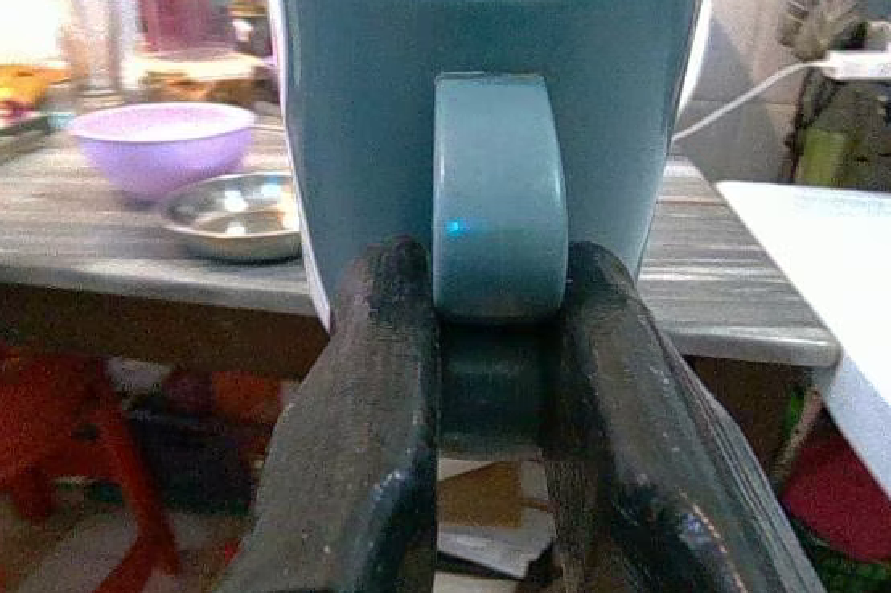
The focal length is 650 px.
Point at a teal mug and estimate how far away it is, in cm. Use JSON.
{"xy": [483, 65], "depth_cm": 8.7}
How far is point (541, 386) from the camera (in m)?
0.080
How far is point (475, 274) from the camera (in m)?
0.073
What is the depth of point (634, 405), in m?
0.062
